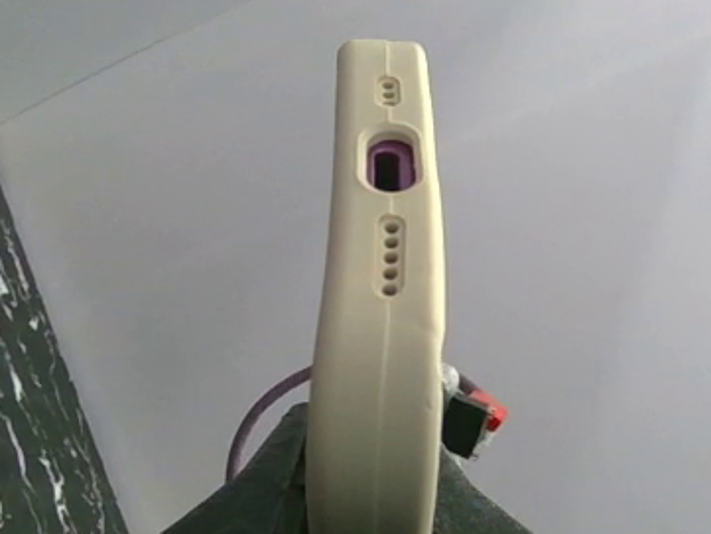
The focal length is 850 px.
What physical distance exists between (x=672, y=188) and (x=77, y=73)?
0.62 m

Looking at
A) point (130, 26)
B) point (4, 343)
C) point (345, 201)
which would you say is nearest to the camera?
point (345, 201)

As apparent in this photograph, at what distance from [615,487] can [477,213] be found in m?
0.29

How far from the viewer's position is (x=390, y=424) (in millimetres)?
84

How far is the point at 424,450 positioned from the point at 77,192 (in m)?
0.89

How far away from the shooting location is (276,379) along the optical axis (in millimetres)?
841

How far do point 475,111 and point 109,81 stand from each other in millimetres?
395

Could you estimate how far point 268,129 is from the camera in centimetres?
90.1

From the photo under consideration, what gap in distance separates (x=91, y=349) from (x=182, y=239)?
0.14 metres

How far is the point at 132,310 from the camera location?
87.5 cm

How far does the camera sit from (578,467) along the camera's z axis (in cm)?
77.5

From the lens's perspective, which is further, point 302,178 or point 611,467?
point 302,178

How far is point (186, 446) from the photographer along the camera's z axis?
838 mm

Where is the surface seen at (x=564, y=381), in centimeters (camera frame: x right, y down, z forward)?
(19.7, 10.8, 79.4)

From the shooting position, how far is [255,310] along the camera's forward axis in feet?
2.82

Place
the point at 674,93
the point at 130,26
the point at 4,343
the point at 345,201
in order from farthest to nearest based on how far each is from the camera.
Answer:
the point at 130,26, the point at 674,93, the point at 4,343, the point at 345,201

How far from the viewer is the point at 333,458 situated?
3.32 inches

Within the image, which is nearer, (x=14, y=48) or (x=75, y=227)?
(x=14, y=48)

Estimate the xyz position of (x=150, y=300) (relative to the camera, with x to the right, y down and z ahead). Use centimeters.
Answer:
(-20.9, 3.5, 87.6)

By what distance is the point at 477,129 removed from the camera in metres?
0.86

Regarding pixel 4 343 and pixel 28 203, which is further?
pixel 28 203

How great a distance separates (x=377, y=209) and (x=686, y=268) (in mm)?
759

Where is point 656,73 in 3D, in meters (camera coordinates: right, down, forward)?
(0.294, -0.187, 0.836)
